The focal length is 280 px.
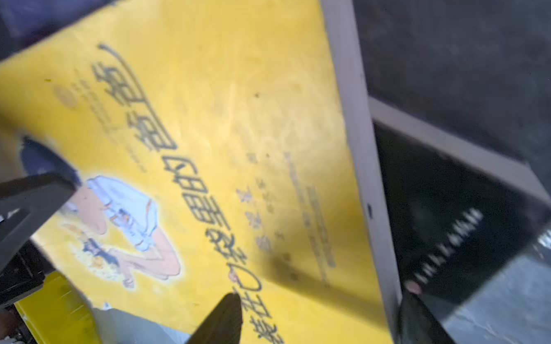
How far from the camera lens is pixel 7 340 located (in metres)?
1.143

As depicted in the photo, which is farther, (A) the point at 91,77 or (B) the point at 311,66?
(A) the point at 91,77

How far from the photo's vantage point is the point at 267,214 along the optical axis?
0.090 meters

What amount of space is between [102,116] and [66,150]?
39 millimetres

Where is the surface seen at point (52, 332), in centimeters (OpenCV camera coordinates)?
(-46.4, 31.5, 70.0)

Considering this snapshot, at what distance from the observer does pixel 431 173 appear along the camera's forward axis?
7.5 centimetres

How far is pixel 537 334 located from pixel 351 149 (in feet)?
0.373

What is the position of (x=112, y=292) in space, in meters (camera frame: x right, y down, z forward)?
(-0.098, 0.069, 0.195)

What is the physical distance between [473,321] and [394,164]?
91mm

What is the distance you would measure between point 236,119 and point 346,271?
5.3 cm

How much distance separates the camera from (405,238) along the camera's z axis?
0.290 feet

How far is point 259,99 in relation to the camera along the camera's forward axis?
7.0 cm

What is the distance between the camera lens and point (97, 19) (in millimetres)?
85

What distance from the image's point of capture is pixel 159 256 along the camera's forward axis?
141mm

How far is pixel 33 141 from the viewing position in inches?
5.62

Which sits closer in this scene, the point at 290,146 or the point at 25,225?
the point at 290,146

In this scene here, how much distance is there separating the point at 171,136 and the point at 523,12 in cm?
11.3

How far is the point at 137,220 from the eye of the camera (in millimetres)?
135

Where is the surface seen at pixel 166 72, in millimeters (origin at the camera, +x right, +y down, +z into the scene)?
(-30, -27, 82)

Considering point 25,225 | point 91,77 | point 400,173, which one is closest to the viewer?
point 400,173

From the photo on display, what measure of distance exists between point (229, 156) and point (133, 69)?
3.7 cm

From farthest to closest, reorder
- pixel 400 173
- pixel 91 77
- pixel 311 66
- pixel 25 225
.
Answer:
pixel 25 225 → pixel 91 77 → pixel 400 173 → pixel 311 66

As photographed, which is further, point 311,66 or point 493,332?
point 493,332
